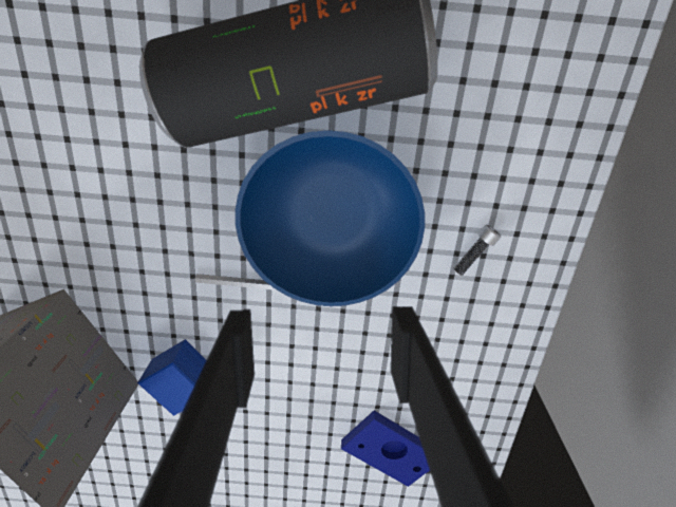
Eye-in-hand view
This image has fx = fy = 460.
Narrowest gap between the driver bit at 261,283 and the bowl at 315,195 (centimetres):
2
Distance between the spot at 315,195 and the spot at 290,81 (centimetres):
9
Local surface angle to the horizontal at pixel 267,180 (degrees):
50
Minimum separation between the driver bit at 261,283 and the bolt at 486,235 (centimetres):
11
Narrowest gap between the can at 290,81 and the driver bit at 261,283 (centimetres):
9
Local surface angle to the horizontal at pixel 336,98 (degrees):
41
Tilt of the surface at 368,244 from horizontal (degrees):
29
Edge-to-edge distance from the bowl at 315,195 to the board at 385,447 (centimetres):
12
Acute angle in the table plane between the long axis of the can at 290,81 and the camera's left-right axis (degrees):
13
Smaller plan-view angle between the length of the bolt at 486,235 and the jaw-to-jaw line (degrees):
58
